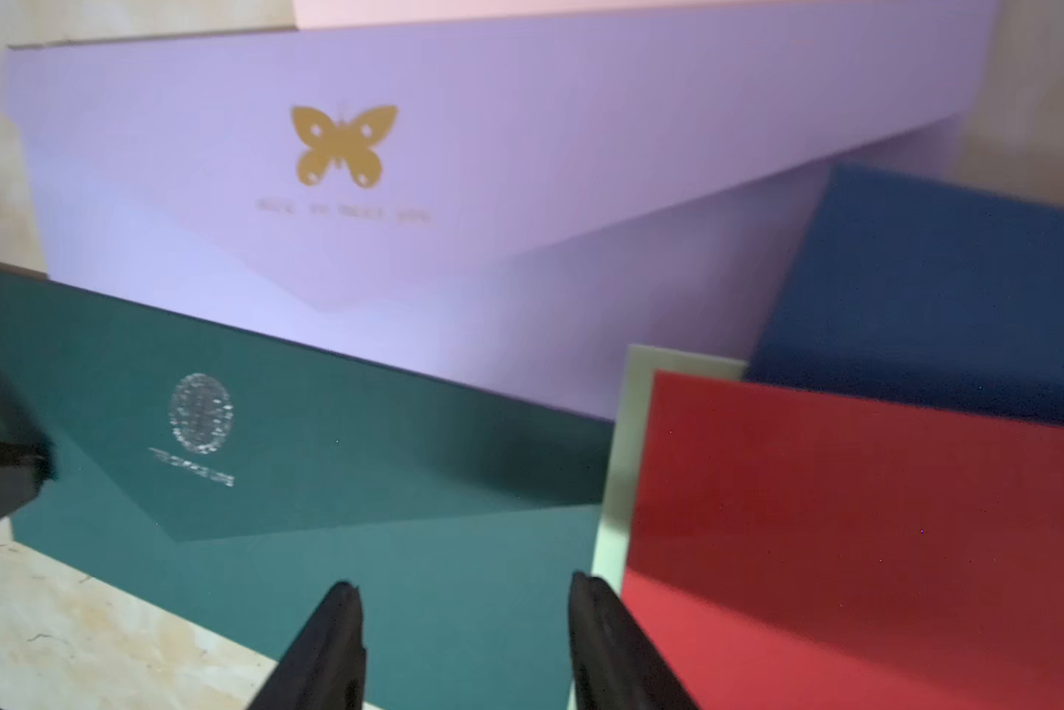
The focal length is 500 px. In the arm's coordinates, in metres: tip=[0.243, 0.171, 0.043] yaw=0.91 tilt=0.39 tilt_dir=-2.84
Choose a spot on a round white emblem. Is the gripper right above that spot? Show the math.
Round white emblem: at (200, 407)
Where the gripper would land: (512, 506)
Offset right in the image ≈ -0.098 m
Offset up in the image ≈ 0.012 m
Image right, in the arm's axes = (cos(yaw), sin(yaw)) = (cos(0.91), sin(0.91)) = (0.614, 0.790)
Image up, in the arm's axes = (-sin(yaw), cos(yaw)) = (-0.790, 0.614)
Move = offset right × image right + offset up × image up = -0.098 × (0.614, 0.790) + 0.012 × (-0.790, 0.614) = (-0.070, -0.070) m
New position = tip + move = (0.243, 0.171) + (-0.070, -0.070) = (0.173, 0.101) m
Distance to move = √((-0.070)² + (-0.070)²) = 0.099 m
Lined up (within 0.02 m)? 0.099 ≥ 0.02, so no
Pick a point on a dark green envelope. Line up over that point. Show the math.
Dark green envelope: at (417, 486)
Where the gripper would land: (512, 506)
Offset right in the image ≈ -0.026 m
Offset up in the image ≈ 0.000 m
Image right, in the arm's axes = (cos(yaw), sin(yaw)) = (cos(0.91), sin(0.91)) = (0.614, 0.790)
Image up, in the arm's axes = (-sin(yaw), cos(yaw)) = (-0.790, 0.614)
Move = offset right × image right + offset up × image up = -0.026 × (0.614, 0.790) + 0.000 × (-0.790, 0.614) = (-0.016, -0.021) m
New position = tip + move = (0.243, 0.171) + (-0.016, -0.021) = (0.227, 0.150) m
Distance to move = √((-0.016)² + (-0.021)²) = 0.026 m
Lined up already (within 0.02 m)? 0.026 ≥ 0.02, so no
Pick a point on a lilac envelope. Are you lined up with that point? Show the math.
Lilac envelope: at (565, 207)
Where the gripper would land: (512, 506)
Offset right in the image ≈ 0.010 m
Offset up in the image ≈ 0.069 m
Image right, in the arm's axes = (cos(yaw), sin(yaw)) = (cos(0.91), sin(0.91)) = (0.614, 0.790)
Image up, in the arm's axes = (-sin(yaw), cos(yaw)) = (-0.790, 0.614)
Move = offset right × image right + offset up × image up = 0.010 × (0.614, 0.790) + 0.069 × (-0.790, 0.614) = (-0.048, 0.050) m
New position = tip + move = (0.243, 0.171) + (-0.048, 0.050) = (0.195, 0.221) m
Distance to move = √((-0.048)² + 0.050²) = 0.069 m
Lined up (within 0.02 m)? 0.069 ≥ 0.02, so no
